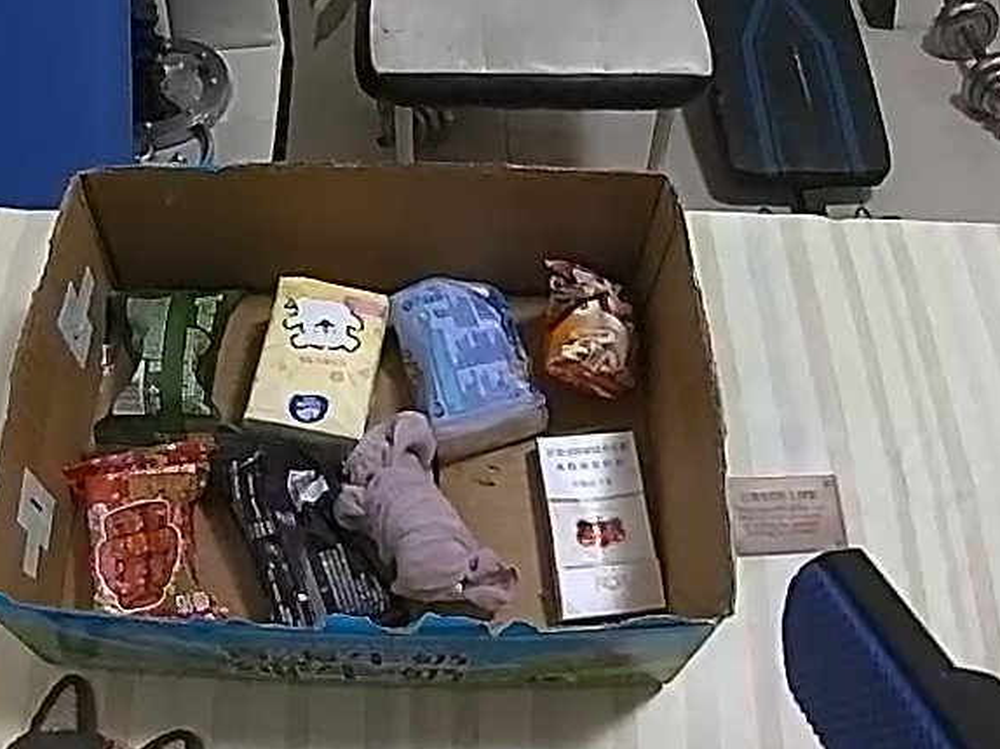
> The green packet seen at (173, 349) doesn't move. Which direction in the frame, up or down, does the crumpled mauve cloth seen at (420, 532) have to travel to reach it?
up
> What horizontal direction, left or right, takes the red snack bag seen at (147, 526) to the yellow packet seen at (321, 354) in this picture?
right
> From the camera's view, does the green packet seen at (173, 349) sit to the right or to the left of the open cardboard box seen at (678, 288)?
left
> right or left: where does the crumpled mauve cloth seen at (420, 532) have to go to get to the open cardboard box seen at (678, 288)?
right
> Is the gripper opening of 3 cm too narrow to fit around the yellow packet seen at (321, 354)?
yes
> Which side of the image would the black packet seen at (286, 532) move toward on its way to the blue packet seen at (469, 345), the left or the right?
right
